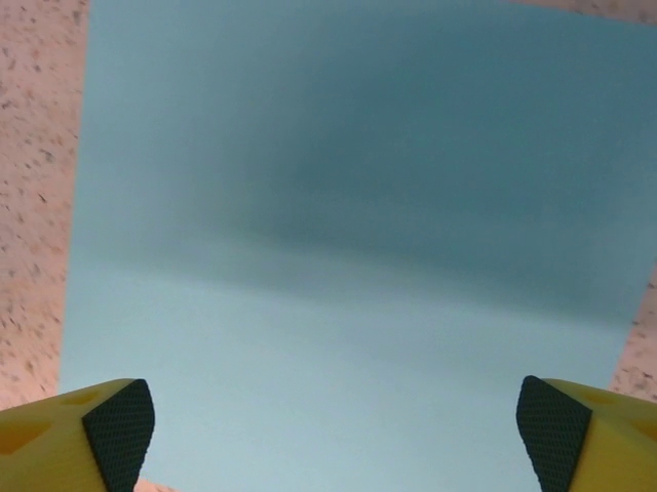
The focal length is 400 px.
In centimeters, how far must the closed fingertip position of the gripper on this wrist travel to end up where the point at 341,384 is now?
4.8

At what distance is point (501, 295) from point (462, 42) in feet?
0.255

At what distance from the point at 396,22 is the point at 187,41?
66 millimetres

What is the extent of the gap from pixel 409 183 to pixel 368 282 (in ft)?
0.112

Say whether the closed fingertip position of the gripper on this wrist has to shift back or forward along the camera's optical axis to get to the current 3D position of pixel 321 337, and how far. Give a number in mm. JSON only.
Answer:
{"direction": "forward", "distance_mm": 45}

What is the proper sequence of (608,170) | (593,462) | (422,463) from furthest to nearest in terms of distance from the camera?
(422,463)
(608,170)
(593,462)

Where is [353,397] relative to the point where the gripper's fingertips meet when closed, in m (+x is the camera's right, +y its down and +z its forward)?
(0.007, 0.017, 0.047)

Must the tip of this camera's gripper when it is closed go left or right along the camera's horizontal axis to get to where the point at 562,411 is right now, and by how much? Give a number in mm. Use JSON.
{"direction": "right", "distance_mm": 43}

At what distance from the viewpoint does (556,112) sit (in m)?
0.116

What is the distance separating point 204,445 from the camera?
0.496 ft

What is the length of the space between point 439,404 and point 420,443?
0.016 meters

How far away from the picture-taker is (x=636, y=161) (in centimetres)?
11.6

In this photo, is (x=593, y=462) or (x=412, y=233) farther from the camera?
(x=412, y=233)

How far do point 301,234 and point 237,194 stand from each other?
0.082ft

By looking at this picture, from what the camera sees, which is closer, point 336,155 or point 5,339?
point 336,155

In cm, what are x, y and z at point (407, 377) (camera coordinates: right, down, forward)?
(2.6, 4.3, 13.6)

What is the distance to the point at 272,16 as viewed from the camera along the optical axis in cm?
12.2

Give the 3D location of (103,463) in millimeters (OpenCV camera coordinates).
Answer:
(-43, 40, 75)

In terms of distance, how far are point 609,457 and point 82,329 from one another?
162 millimetres

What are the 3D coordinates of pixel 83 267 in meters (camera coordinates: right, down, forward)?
(-0.090, 0.006, 0.145)

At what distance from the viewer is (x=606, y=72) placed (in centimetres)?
11.3

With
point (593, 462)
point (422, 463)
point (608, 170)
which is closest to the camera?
point (593, 462)

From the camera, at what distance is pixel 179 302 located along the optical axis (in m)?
0.143

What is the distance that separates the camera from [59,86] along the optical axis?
0.443 feet

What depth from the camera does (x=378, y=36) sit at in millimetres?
119

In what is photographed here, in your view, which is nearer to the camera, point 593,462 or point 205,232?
point 593,462

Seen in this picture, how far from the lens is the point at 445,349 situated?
5.23 inches
